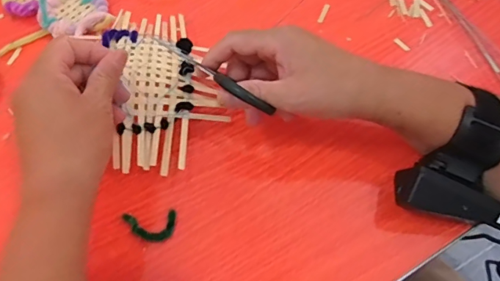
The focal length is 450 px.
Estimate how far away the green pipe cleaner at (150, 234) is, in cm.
36.4
